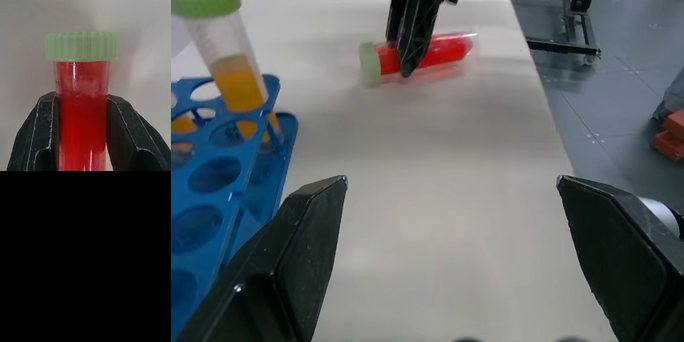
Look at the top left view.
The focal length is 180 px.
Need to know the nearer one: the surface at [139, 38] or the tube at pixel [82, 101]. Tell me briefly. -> That's the tube at pixel [82, 101].
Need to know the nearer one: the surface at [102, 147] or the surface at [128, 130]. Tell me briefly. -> That's the surface at [128, 130].
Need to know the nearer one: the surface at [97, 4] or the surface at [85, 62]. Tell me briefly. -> That's the surface at [85, 62].
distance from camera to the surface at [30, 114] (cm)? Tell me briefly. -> Looks like 7.1 centimetres.
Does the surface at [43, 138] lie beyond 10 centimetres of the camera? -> no
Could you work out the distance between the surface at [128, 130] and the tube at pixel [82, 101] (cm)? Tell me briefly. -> I'd say 2.3 centimetres.
